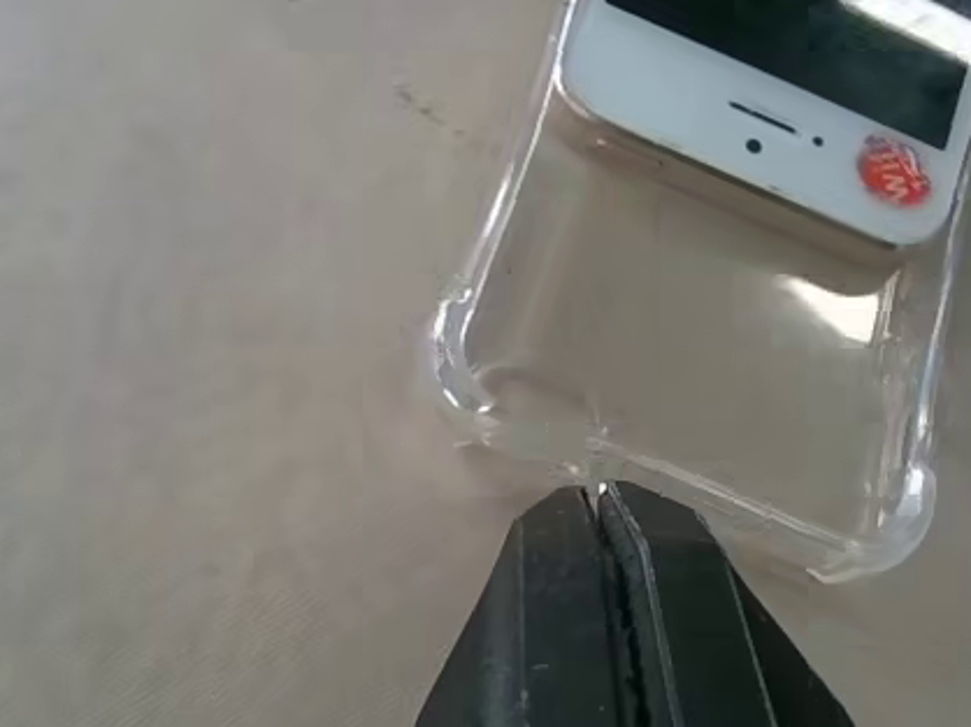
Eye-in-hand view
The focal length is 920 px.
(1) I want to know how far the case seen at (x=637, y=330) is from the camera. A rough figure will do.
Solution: 12 cm.
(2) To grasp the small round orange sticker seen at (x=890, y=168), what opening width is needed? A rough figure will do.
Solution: 1 cm.
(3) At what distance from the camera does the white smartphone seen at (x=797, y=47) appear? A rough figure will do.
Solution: 13 cm.
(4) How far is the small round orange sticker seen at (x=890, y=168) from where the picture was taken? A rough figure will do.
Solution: 12 cm.
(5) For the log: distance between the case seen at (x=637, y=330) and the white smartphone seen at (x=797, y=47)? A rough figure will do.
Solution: 5 cm.
